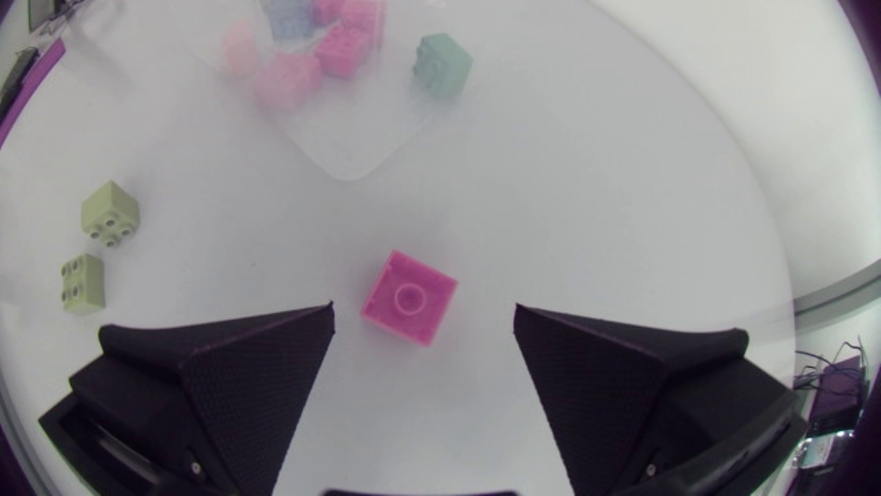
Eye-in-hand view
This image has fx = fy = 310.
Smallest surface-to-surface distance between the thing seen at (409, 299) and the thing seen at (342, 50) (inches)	5
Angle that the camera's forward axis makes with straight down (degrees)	21
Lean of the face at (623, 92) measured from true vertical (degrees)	90
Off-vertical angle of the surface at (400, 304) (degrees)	83
